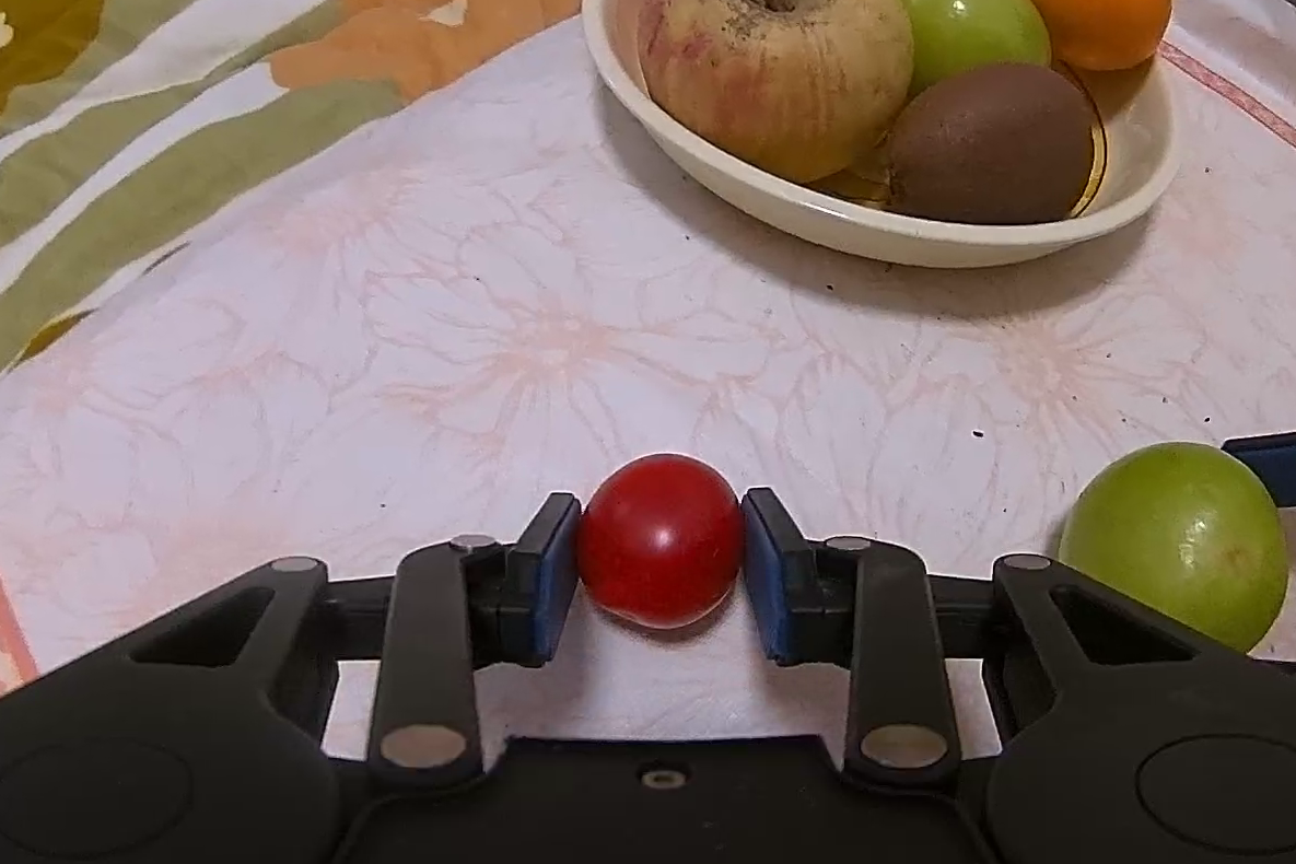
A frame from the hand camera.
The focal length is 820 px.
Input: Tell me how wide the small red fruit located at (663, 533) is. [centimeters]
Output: 3cm
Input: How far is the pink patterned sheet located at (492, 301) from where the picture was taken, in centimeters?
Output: 21cm, roughly.
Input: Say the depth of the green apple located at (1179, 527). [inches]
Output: The depth is 5in.
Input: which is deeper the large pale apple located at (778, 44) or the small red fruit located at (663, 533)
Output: the large pale apple
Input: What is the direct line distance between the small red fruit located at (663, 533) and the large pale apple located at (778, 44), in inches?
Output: About 5in, straight-line.
